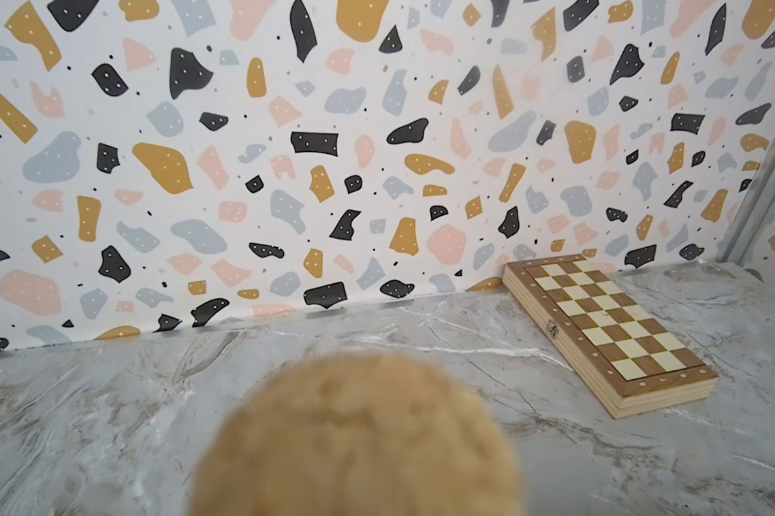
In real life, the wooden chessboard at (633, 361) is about 24.2 cm long.
